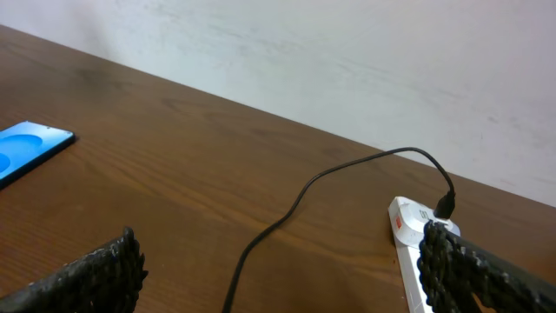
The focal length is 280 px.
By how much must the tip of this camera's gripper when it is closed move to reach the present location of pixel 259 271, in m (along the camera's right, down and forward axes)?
(-0.016, 0.081, 0.186)

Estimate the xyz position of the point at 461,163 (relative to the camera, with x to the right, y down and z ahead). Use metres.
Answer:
(0.394, 0.019, 0.591)

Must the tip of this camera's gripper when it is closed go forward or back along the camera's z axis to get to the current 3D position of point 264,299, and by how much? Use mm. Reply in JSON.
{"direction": "forward", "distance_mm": 163}

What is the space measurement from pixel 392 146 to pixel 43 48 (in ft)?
2.69

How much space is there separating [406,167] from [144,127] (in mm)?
487

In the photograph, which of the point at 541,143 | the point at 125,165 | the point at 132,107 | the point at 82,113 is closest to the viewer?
the point at 125,165

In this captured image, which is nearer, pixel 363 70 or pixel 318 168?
pixel 318 168

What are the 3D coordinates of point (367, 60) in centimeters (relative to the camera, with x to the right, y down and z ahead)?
(17.8, -18.2, 54.0)

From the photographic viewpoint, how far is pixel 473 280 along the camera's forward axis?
2.78 inches

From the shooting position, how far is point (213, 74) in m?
0.62

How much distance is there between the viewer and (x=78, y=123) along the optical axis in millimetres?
425

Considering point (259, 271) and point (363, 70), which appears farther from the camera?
point (363, 70)

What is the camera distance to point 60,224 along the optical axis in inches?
10.75

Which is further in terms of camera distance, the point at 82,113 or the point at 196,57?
the point at 196,57

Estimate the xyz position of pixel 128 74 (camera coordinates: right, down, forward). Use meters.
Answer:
(-0.330, -0.181, 0.628)

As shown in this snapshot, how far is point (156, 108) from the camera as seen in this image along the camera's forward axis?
525mm

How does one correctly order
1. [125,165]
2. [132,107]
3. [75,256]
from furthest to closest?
[132,107]
[125,165]
[75,256]

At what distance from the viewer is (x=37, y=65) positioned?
0.56 meters

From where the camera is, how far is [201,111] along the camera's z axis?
0.56 m

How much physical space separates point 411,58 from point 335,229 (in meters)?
0.36

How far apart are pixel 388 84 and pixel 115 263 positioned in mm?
571

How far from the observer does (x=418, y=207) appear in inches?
13.48

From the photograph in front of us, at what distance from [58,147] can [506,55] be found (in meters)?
0.71

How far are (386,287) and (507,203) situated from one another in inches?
15.53

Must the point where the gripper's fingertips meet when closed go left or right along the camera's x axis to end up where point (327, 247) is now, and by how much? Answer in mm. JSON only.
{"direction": "right", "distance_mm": 61}

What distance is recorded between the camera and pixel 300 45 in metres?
0.55

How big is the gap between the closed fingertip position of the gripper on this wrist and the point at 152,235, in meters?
0.24
